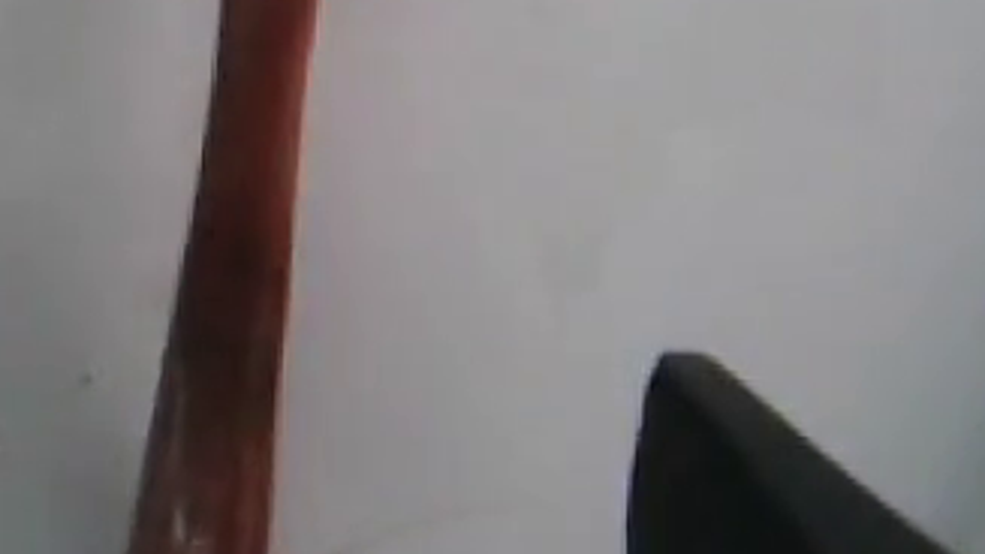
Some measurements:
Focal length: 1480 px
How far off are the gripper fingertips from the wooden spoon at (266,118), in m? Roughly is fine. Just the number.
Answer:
0.03
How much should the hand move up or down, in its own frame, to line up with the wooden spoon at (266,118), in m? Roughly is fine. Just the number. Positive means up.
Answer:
0.02
